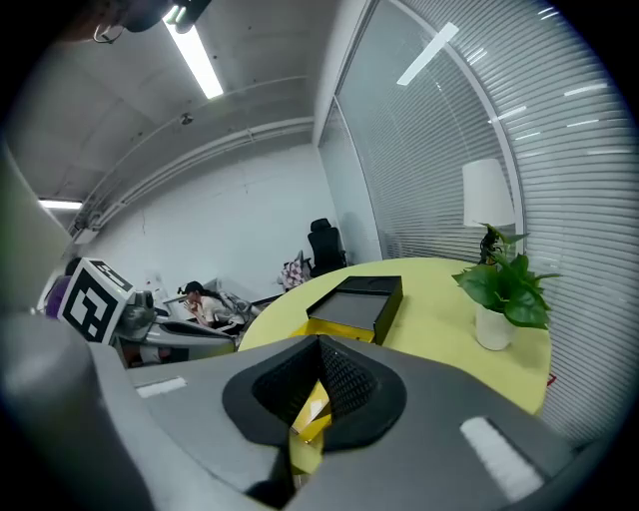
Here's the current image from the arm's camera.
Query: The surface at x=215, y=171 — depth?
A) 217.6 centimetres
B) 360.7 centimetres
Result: A)
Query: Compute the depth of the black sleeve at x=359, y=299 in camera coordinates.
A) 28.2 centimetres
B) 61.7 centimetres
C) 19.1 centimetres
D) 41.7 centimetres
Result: D)
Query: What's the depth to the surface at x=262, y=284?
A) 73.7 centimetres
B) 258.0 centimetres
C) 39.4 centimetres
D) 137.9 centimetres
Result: B)
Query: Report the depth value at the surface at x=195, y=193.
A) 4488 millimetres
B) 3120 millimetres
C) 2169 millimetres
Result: C)
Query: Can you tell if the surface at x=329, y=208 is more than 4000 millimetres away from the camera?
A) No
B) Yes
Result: A)
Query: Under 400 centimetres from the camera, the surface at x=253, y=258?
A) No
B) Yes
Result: B)
